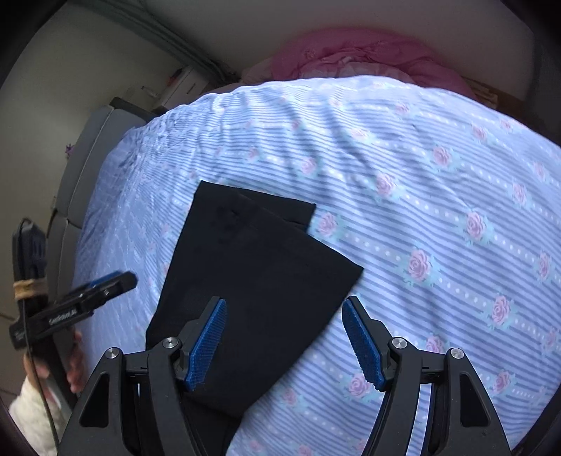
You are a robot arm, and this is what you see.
Do you have the pants in sight?
=> Yes
Find the real distance, not the image one, between pixel x=445, y=159 and pixel x=329, y=168. (Unit: m)
=> 0.12
